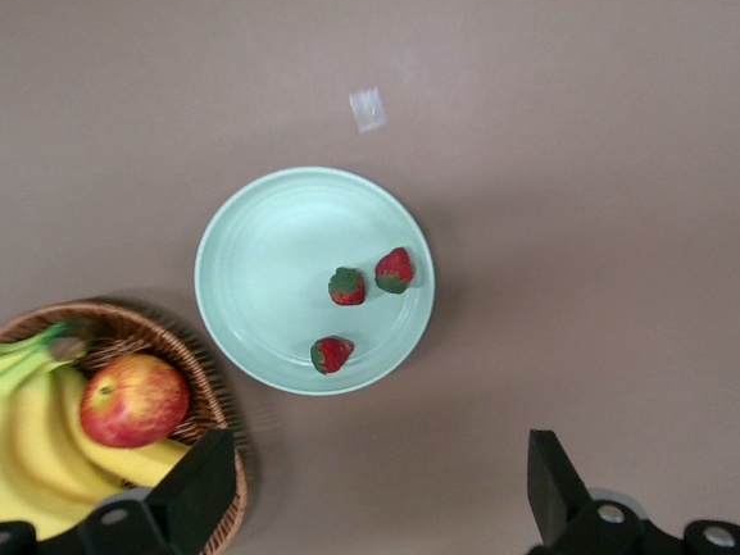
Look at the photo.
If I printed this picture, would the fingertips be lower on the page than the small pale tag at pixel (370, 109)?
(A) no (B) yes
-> B
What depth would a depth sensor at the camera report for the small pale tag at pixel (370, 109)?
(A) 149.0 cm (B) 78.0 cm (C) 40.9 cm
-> C
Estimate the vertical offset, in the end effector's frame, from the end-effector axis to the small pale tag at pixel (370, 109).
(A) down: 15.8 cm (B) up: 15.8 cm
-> B
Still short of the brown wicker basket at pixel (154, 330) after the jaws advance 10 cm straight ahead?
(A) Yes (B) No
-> A
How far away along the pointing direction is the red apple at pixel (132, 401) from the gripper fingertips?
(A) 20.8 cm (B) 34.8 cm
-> A
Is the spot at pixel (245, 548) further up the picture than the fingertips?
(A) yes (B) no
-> B
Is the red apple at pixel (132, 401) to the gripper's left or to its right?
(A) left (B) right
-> A
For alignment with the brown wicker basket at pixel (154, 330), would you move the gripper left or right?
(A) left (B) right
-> A
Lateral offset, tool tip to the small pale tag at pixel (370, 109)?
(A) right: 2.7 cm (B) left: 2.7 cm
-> B
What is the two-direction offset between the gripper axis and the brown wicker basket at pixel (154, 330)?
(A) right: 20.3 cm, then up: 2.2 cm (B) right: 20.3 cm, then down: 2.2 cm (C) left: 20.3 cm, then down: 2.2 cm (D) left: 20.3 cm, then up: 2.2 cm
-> C
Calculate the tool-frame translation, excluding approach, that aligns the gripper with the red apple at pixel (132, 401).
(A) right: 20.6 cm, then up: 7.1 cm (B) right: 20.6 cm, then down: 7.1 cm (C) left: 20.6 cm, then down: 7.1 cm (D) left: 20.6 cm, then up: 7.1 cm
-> C
